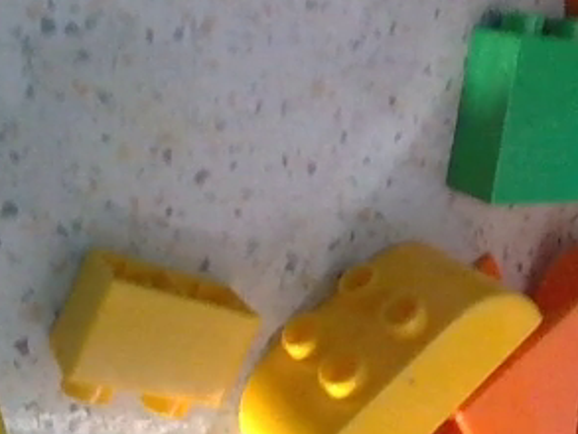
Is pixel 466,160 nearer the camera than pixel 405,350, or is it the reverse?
Pixel 405,350.
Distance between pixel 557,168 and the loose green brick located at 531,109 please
18 mm.
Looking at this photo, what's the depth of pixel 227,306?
146 mm.
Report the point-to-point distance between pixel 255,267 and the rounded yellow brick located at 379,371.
34 mm.
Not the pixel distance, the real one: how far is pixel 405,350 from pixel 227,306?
35 mm.
